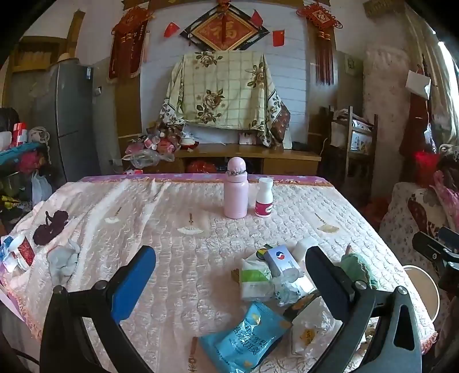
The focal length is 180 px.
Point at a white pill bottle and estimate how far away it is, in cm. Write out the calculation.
Pixel: (264, 198)
Edge pixels: (262, 217), (266, 177)
Apparent size = sqrt((266 - 262)^2 + (217 - 177)^2) = 40 px
True size: about 11.4 cm
Depth = focal length * true size / apparent size = 180 * 11.4 / 40 = 51.3 cm
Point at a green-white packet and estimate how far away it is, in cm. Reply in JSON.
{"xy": [254, 280], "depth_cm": 25.8}
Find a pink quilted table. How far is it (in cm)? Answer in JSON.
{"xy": [186, 258], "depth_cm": 35.8}
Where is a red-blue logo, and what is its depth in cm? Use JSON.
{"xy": [280, 255], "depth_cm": 30.5}
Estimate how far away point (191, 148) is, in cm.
153.6
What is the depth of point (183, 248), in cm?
38.3
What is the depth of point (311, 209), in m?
0.538
